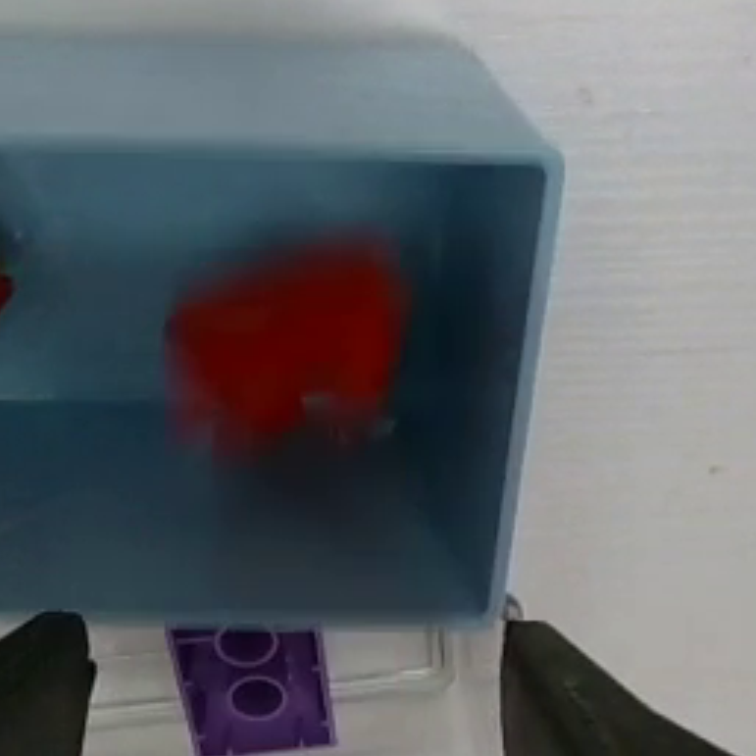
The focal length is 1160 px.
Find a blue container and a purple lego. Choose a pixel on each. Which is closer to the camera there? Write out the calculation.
Blue container: at (507, 357), depth ≈ 16.4 cm
Purple lego: at (251, 689), depth ≈ 24.3 cm
Depths: 16.4 < 24.3
Closer to the camera: blue container
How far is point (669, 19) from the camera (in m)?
0.201
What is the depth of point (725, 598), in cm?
27.1
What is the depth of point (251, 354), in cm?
19.7
